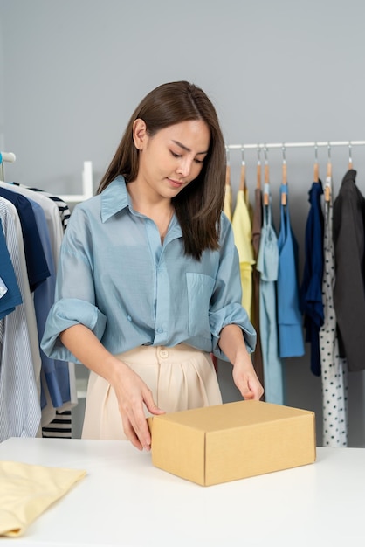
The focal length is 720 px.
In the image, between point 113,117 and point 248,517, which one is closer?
point 248,517

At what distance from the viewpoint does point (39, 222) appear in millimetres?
2377

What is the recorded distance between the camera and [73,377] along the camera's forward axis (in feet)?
8.11

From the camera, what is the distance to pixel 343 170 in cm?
318

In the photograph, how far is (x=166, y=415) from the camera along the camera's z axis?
4.02 ft

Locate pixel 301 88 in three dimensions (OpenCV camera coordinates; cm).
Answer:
(53, -82, 320)

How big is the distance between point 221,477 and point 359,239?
1.83 meters

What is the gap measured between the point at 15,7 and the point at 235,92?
1.12 m

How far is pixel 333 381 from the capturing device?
2.85 meters

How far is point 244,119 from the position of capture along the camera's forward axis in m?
3.25

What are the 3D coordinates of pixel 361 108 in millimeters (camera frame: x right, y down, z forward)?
(787, -722, 3166)

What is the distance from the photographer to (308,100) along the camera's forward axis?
3.20 m

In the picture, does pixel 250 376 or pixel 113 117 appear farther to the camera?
pixel 113 117

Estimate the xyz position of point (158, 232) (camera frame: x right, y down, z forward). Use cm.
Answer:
(-5, -9, 160)

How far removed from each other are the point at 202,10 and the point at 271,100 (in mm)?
518

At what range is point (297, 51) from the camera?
126 inches

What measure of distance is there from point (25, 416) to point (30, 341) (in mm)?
229

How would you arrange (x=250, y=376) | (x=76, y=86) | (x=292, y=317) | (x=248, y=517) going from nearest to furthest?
(x=248, y=517) → (x=250, y=376) → (x=292, y=317) → (x=76, y=86)

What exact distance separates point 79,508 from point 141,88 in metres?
2.61

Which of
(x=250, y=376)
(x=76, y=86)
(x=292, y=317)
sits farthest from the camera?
(x=76, y=86)

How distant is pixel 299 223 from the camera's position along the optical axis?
3.21m

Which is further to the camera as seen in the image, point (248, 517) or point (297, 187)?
point (297, 187)

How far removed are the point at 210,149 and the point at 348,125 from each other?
1736mm
